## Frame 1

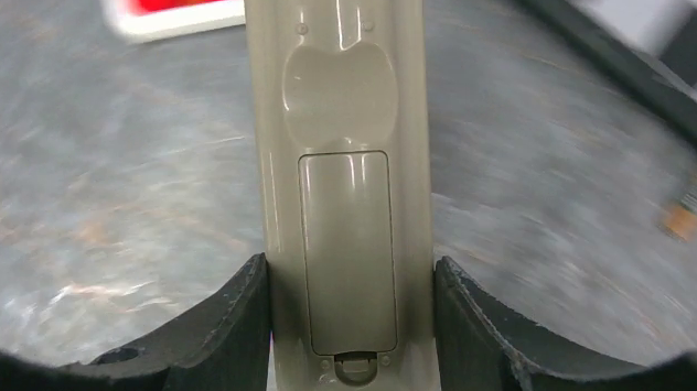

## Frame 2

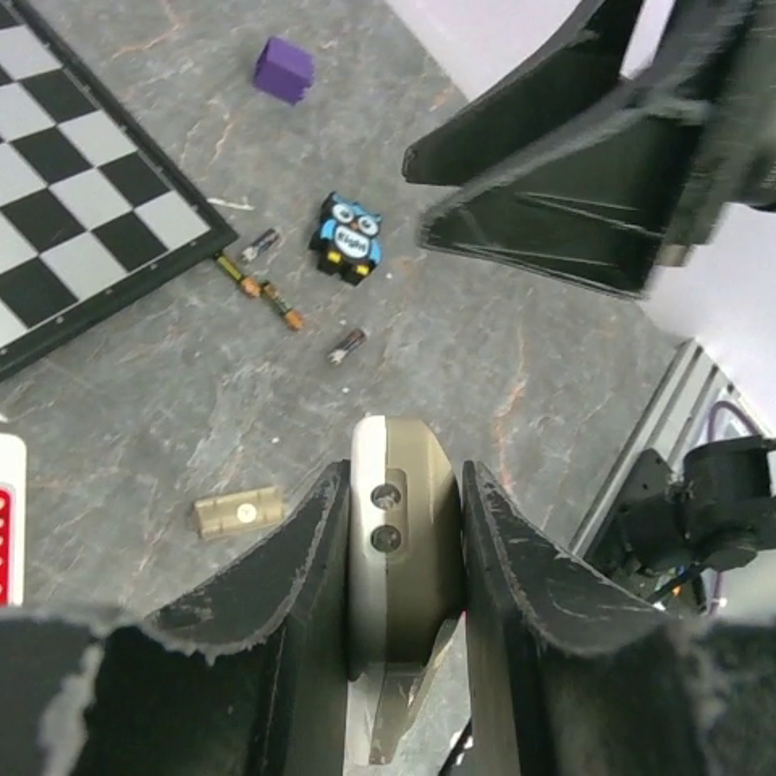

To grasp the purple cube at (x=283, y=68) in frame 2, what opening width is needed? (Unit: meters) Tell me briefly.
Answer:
Approximately 0.046 meters.
